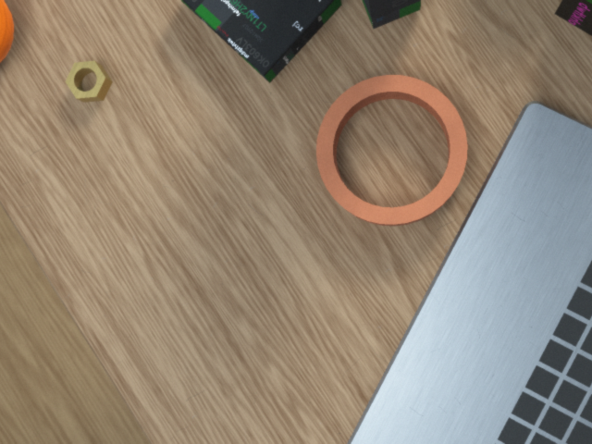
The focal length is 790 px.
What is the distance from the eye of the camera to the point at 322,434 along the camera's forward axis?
53.3 centimetres

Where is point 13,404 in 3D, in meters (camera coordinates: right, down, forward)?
(-0.476, 0.308, 1.338)

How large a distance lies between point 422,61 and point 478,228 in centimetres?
12.0

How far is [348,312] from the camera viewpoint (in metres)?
0.53

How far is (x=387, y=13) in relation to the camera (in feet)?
1.70

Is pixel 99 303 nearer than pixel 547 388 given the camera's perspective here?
No

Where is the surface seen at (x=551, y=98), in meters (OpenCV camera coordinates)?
(0.170, -0.082, 0.522)

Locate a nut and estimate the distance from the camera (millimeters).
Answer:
[79, 77], 564 millimeters

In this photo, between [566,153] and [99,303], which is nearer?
[566,153]

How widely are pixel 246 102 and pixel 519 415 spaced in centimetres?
27.8

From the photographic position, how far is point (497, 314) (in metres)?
0.51

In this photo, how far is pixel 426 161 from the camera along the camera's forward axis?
0.53m

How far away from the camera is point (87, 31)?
0.57 m

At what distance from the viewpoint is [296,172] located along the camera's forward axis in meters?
0.54

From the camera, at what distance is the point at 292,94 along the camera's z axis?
1.796 feet

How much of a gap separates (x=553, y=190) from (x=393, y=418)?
18.1 cm

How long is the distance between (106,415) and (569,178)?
100.7 centimetres
